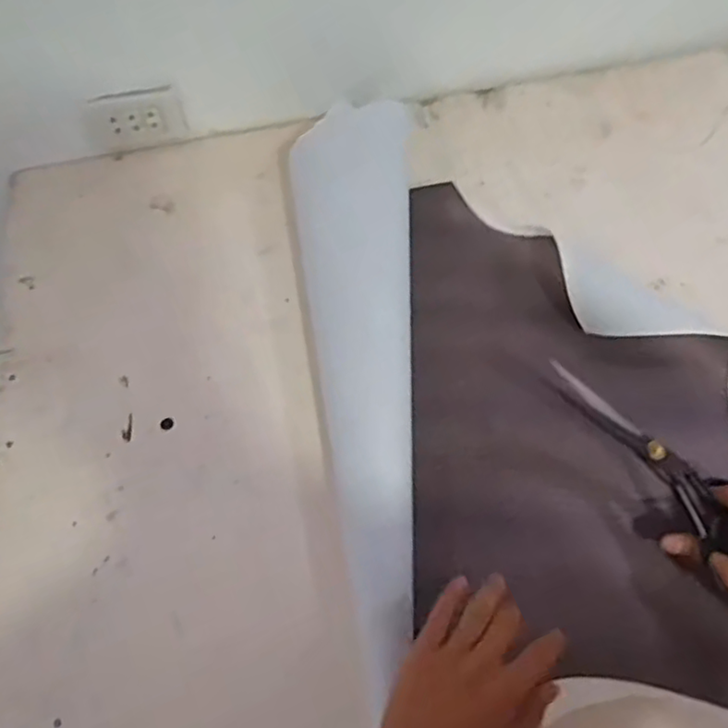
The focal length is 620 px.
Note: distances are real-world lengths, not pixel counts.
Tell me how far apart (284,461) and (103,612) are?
0.685 feet

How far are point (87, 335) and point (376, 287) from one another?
33.0 centimetres

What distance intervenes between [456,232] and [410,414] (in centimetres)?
23.5

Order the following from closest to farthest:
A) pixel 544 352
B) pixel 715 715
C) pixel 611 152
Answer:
1. pixel 715 715
2. pixel 544 352
3. pixel 611 152

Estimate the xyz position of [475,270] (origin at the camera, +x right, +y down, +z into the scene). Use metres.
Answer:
(0.125, -0.105, 0.696)

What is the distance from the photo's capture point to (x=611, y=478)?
1.967 feet

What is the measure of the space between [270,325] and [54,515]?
0.938 feet

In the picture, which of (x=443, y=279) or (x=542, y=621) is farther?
(x=443, y=279)

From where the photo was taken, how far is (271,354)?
0.679 meters

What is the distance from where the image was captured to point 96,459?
2.037 feet

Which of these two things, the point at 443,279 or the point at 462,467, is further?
the point at 443,279

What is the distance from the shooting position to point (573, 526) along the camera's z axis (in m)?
0.573

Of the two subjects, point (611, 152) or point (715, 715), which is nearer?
point (715, 715)

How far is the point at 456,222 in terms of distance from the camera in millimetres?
720

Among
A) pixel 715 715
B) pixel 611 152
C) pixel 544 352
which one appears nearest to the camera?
pixel 715 715

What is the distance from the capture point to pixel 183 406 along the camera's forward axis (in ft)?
2.140

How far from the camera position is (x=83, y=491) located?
605 millimetres

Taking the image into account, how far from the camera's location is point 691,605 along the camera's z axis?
522 mm

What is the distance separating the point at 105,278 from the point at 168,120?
0.225 meters

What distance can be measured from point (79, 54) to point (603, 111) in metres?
0.663

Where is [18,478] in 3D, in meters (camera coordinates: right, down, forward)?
(-0.340, 0.112, 0.612)

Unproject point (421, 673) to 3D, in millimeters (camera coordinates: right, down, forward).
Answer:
(40, 213, 427)

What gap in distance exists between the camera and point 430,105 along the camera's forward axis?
851 mm
